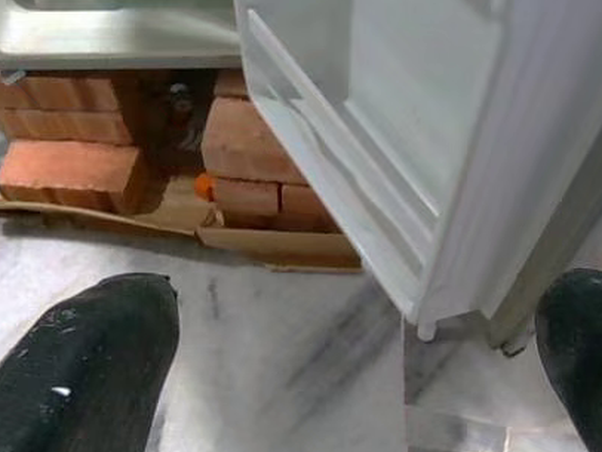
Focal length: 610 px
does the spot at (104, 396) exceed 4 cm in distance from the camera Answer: Yes
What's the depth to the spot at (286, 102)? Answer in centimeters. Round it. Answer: Roughly 66 cm.
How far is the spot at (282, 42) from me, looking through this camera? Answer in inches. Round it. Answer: Depth: 24 in.
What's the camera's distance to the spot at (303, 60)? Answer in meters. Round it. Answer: Approximately 0.63 m.
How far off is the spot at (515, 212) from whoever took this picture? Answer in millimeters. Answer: It's roughly 405 mm from the lens.
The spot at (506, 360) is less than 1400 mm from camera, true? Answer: Yes
